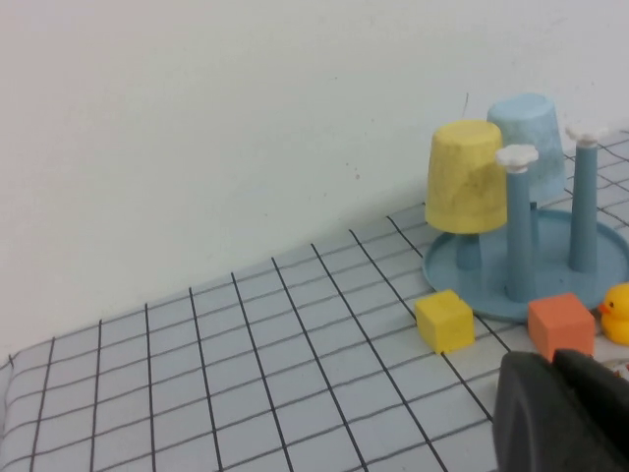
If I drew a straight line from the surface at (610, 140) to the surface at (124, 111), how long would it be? 60.1 cm
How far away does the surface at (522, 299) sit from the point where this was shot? 52.0 cm
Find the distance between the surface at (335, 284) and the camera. 60.5 cm
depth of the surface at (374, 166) 67.3 cm
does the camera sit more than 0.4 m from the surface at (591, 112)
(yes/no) yes
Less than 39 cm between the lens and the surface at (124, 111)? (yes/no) no
